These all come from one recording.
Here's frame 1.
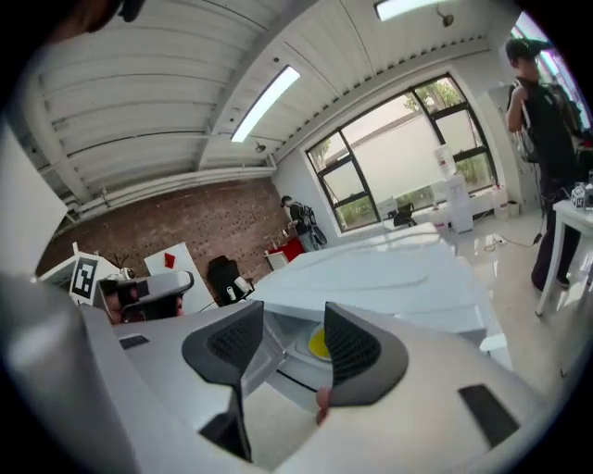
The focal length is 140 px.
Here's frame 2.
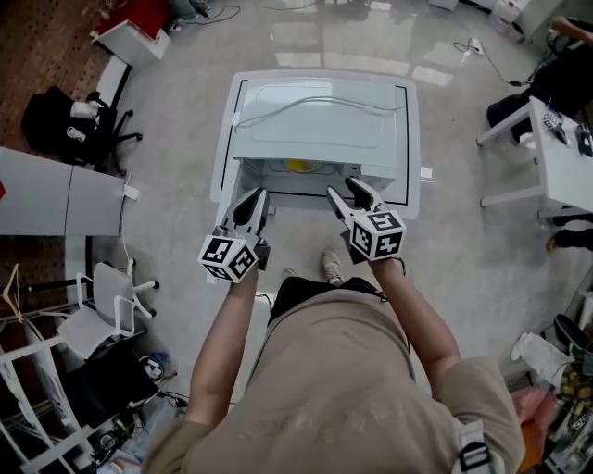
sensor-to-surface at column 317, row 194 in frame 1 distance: 10.3 ft
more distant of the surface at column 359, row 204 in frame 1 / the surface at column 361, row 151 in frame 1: the surface at column 359, row 204 in frame 1
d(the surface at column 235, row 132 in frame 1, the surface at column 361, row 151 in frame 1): 7.8 ft
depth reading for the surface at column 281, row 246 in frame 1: 10.2 ft
